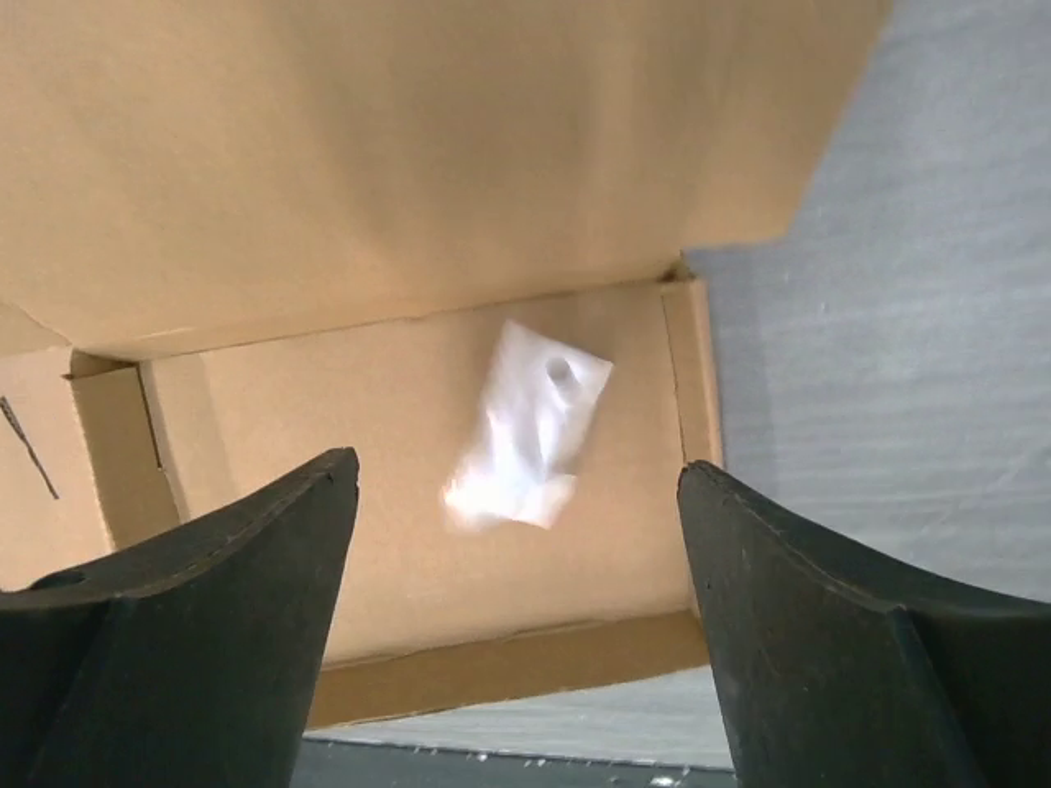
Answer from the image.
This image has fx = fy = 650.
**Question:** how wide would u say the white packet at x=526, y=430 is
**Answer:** I'd put it at 3.9 cm.

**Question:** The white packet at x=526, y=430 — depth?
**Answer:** Looks like 25.4 cm.

